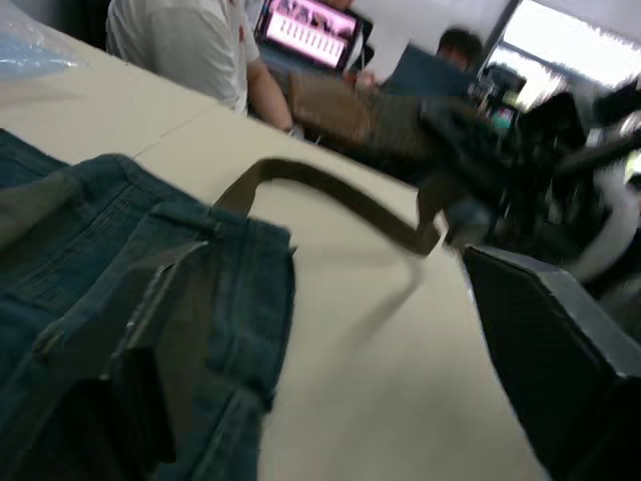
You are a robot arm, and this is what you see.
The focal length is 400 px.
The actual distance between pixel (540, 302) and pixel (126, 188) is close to 32.2 cm.
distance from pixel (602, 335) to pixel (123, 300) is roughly 7.8 cm
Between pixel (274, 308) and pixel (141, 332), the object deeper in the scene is pixel (274, 308).
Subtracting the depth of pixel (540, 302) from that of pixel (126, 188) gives 25.0 cm.
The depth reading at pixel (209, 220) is 32.1 cm.
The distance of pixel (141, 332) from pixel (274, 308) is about 22.2 cm.
